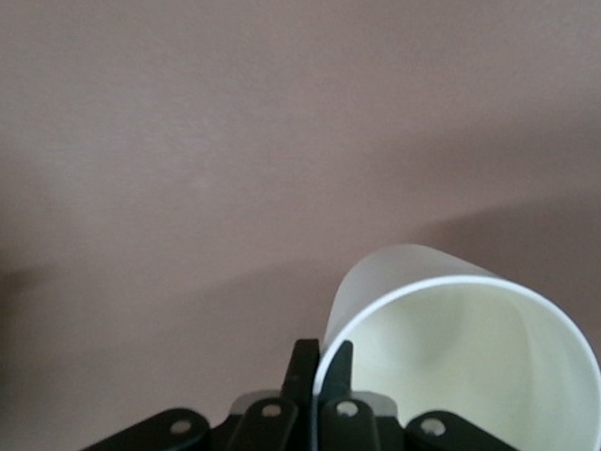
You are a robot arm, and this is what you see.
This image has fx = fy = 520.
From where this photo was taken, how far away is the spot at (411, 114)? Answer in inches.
Around 11.2 inches.
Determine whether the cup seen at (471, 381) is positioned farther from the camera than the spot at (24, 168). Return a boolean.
False
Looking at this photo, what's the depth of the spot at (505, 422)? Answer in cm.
18.9 centimeters from the camera.
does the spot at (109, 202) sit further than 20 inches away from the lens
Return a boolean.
False
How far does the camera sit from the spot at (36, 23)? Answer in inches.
Close to 11.8 inches.
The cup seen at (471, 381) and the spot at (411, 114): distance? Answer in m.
Close to 0.146 meters.
